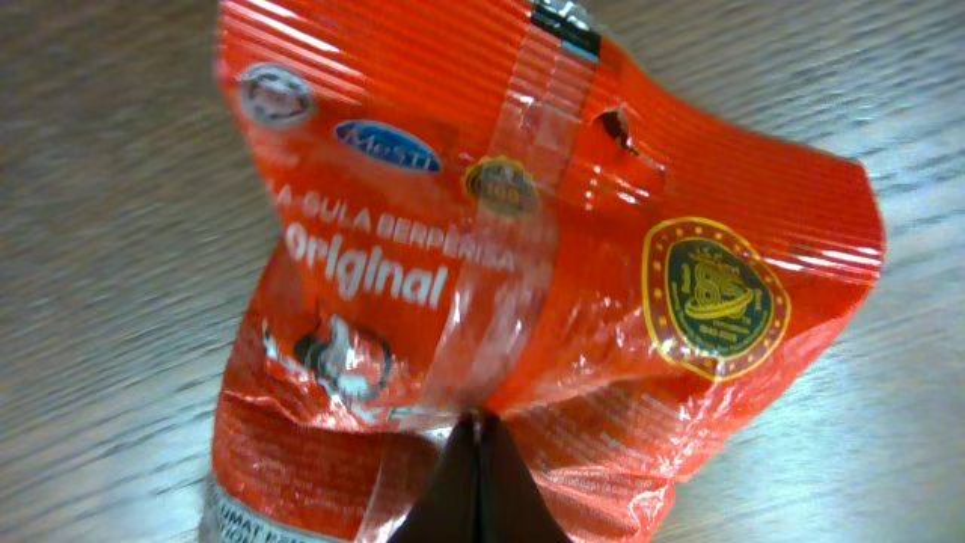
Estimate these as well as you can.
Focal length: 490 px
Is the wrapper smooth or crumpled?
It is crumpled and creased.

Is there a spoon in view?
No, there is no spoon in view.

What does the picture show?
A shiny red plastic packet with printed logos and the word "Original" lies on a wood-grain surface, with a dark pointed gripper tip at the bottom edge.

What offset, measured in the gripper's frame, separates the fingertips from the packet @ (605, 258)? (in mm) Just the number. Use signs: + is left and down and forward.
(-23, -35, 9)

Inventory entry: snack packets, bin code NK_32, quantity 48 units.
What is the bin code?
NK_32

